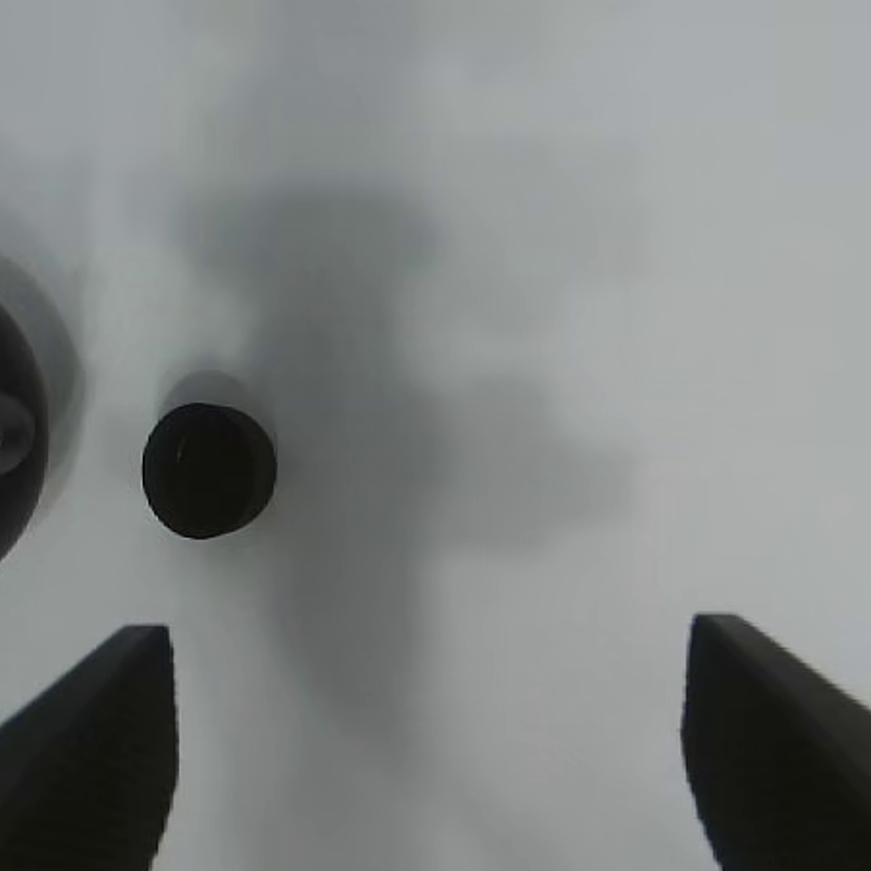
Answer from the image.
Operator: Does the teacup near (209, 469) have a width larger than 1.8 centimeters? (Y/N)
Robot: Y
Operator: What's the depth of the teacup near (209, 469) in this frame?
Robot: 32.2 centimeters
